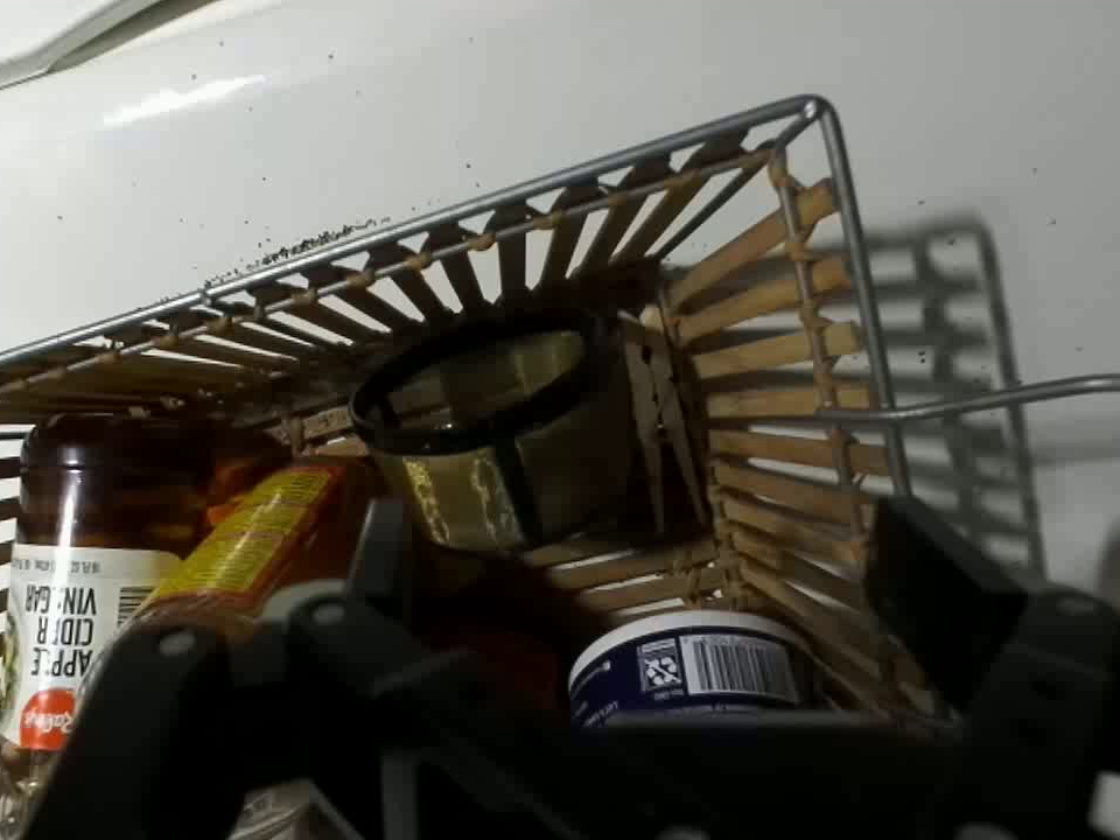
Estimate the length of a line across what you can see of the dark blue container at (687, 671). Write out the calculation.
True size ≈ 7.6 cm
Edges: (571, 674), (807, 654)
Size in the image = √((807 - 571)² + (674 - 654)²) = 237 px
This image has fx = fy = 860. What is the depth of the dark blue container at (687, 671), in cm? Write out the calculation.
Distance = focal length × true size / size in the image = 860 × 7.6 / 237 = 27.6 cm
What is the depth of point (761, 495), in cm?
29.3
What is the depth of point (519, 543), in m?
0.256
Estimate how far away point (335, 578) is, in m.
0.266
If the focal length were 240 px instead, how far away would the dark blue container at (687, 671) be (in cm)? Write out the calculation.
Distance = focal length × true size / size in the image = 240 × 7.6 / 237 = 7.7 cm
